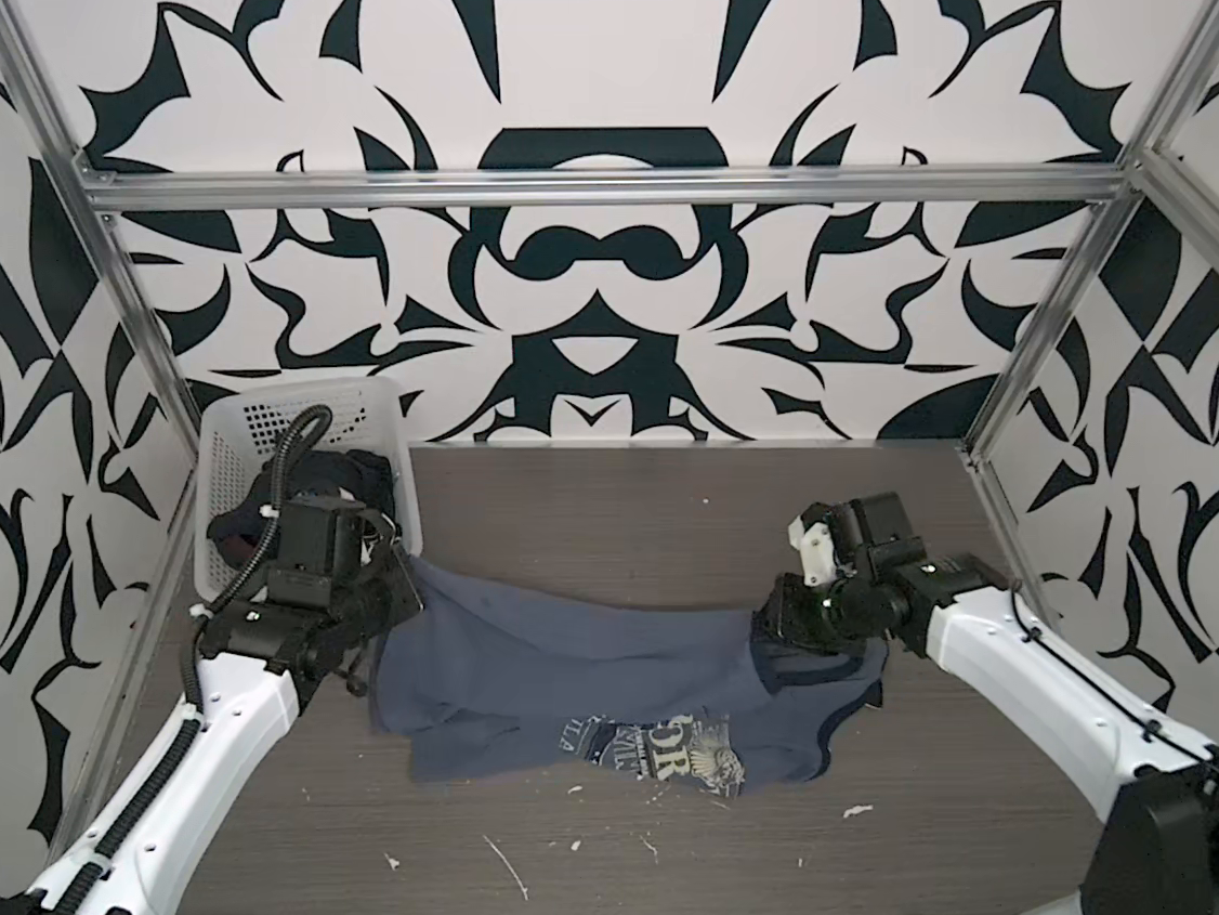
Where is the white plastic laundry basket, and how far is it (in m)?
(238, 434), 1.170 m
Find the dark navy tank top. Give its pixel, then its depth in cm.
(364, 479), 106.5 cm
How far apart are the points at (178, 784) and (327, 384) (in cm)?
80.3
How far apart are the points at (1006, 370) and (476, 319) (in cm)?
75.3
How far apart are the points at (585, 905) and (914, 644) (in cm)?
42.8
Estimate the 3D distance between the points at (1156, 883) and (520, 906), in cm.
56.9
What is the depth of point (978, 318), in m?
1.121
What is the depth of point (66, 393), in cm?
94.8
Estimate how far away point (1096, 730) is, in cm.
48.6
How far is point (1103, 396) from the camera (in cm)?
100.5
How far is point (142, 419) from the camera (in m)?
1.121
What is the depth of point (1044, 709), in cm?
52.1
